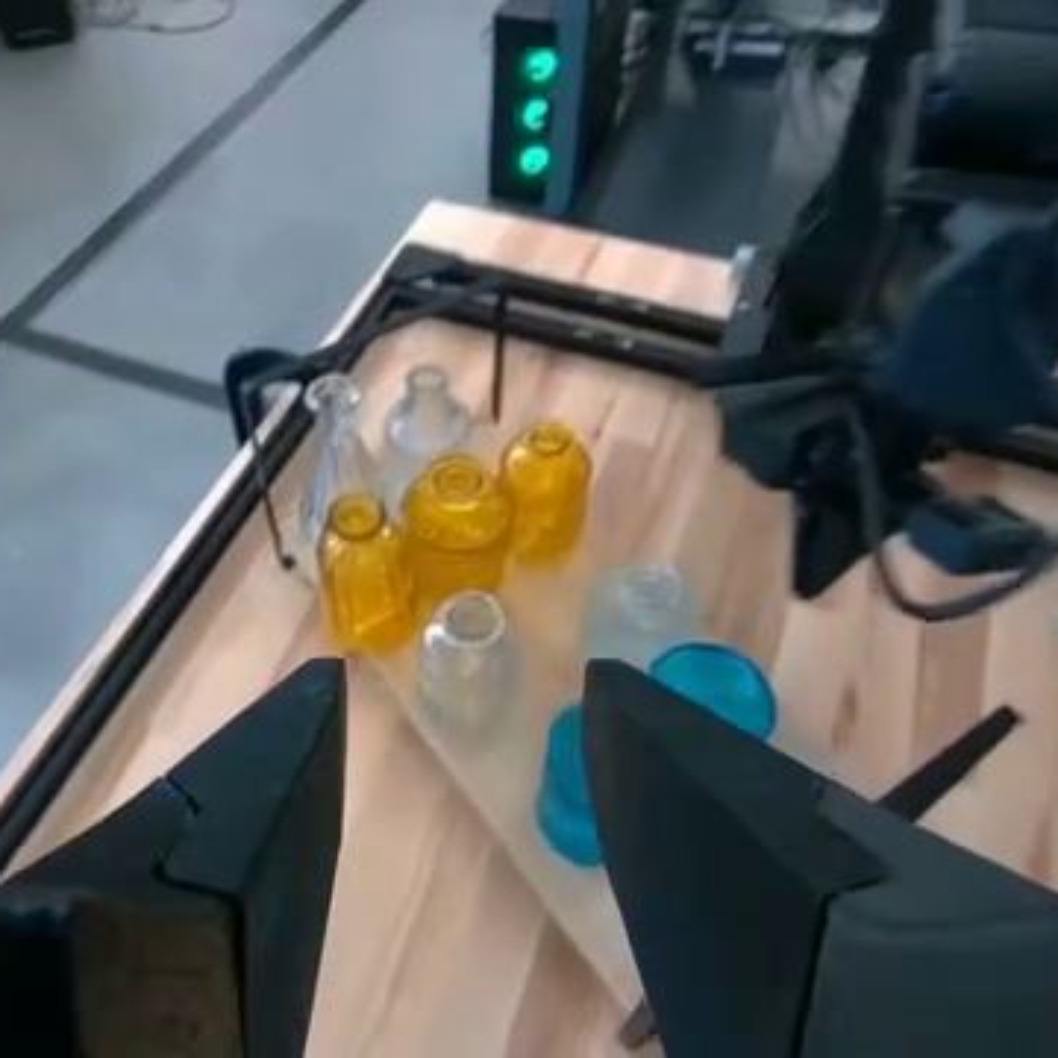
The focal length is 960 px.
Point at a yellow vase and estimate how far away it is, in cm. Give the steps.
Location: (545, 456)
Edge pixels: (509, 492), (589, 492)
Size in the image = 589 - 509 = 80 px
Actual size ≈ 5.3 cm
Depth = focal length * actual size / size in the image = 960 * 5.3 / 80 = 63.6 cm
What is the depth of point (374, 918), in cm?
56.5
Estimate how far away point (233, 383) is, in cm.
84.1
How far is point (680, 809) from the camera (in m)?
0.080
